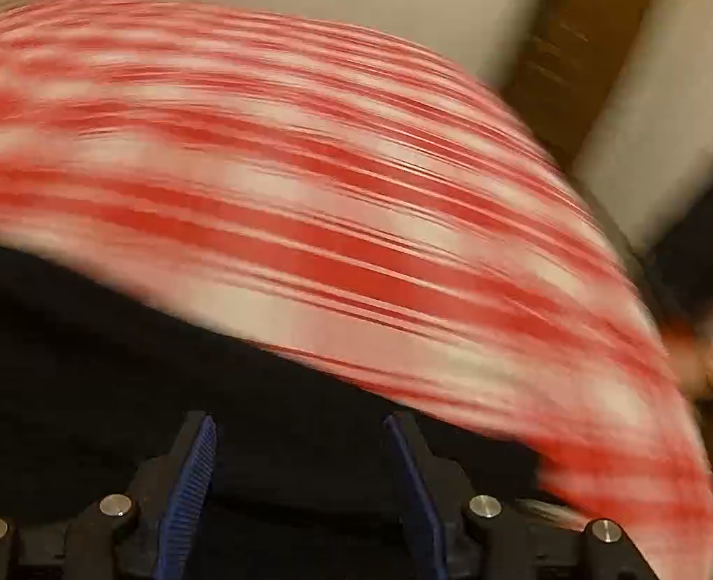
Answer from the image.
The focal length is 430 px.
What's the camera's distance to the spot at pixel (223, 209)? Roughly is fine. 35 centimeters
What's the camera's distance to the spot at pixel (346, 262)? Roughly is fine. 34 centimeters
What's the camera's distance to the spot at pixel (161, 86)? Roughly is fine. 51 centimeters
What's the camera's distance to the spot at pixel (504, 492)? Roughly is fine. 25 centimeters
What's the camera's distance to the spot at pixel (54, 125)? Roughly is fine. 38 centimeters
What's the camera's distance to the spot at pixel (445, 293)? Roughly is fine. 36 centimeters
